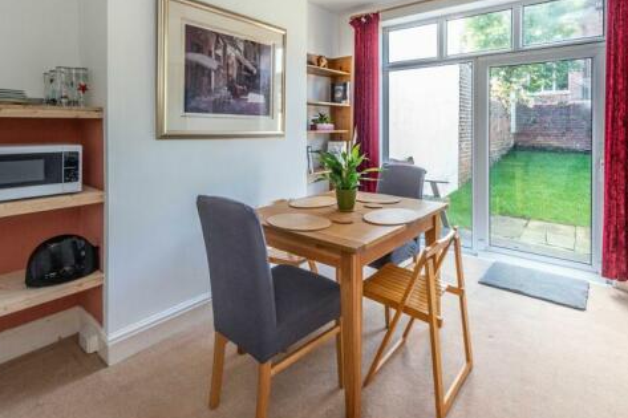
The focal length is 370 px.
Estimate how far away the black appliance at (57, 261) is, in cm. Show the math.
Opposite edges: (26, 265), (99, 252)
Actual span ≈ 37.7 cm
Span in pixels = √((99 - 26)² + (265 - 252)²) = 74 px
Depth = focal length × actual span / span in pixels = 370 × 37.7 / 74 = 188.5 cm
